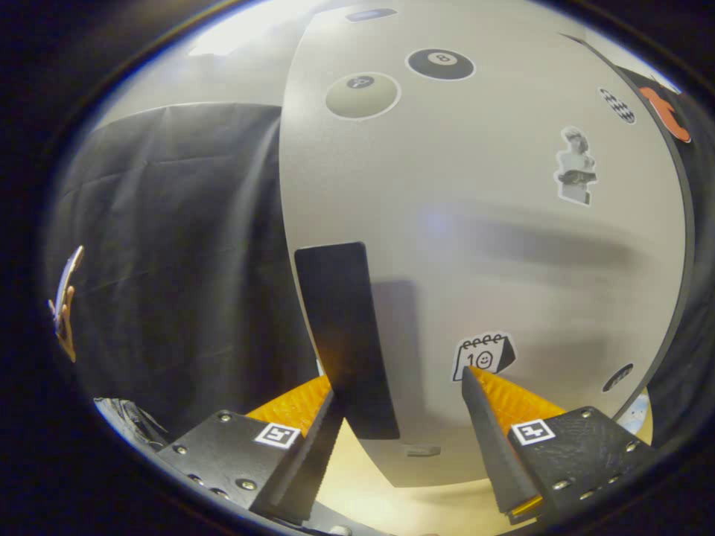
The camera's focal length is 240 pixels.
| the point at <278, 288> distance from viewpoint | 0.94 meters |
| the point at <210, 243> depth estimate | 0.69 meters |
| depth at the point at <249, 272> | 0.83 meters |
| farther from camera (the point at <243, 353> vs the point at <284, 292>) | The point at <284, 292> |
